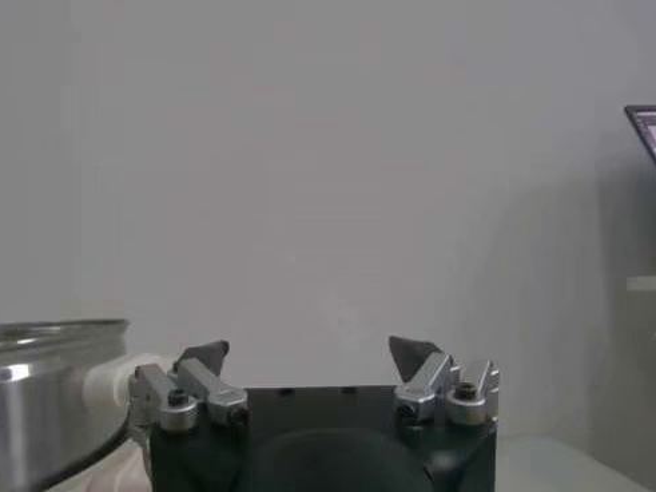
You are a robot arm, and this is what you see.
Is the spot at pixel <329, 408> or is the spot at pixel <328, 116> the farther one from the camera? the spot at pixel <328, 116>
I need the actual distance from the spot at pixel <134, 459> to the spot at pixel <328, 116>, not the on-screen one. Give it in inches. about 20.3 inches
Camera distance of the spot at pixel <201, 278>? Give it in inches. about 23.5 inches
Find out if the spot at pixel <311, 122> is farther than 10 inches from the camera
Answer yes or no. yes
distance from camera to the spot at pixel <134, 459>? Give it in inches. about 9.8 inches
